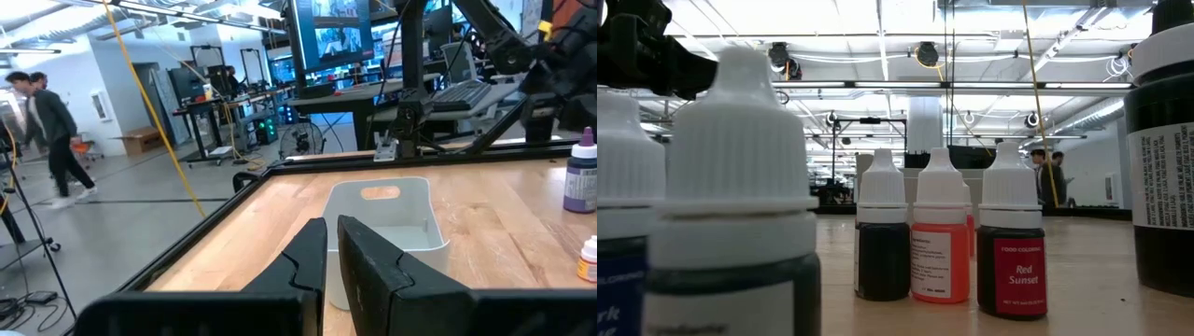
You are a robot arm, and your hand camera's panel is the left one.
Determine if the tray @ (391, 219) is positioned left of the end effector. (yes/no)
Answer:
No.
What depth would a depth sensor at the camera report for the tray @ (391, 219), in centimeters?
Answer:
Roughly 46.1 centimetres.
